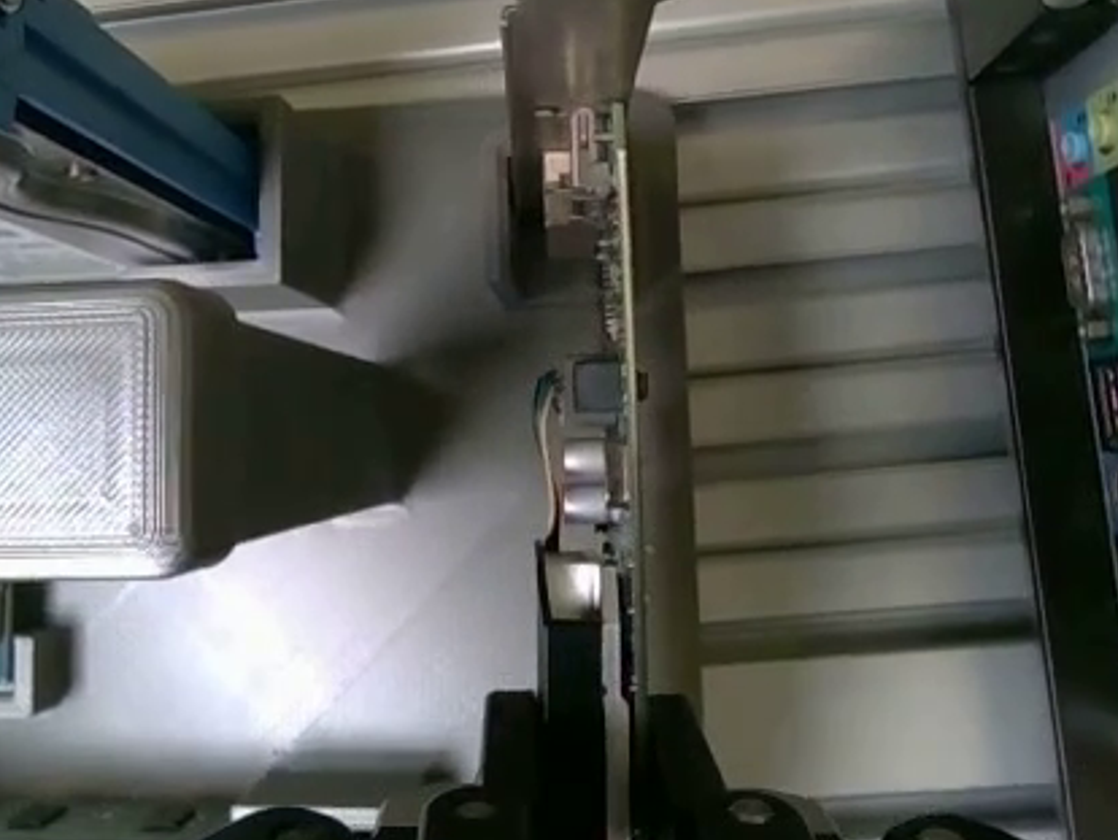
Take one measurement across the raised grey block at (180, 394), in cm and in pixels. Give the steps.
True size: about 2.8 cm
Edges: (178, 283), (185, 569)
Apparent size = sqrt((185 - 178)^2 + (569 - 283)^2) = 286 px
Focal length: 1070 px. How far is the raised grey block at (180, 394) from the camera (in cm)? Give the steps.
Depth = focal length * true size / apparent size = 1070 * 2.8 / 286 = 10.5 cm
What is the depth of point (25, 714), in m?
0.232
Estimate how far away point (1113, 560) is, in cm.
21.1
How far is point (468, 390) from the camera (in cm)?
24.2
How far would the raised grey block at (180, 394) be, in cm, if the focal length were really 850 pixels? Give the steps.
Depth = focal length * true size / apparent size = 850 * 2.8 / 286 = 8.3 cm
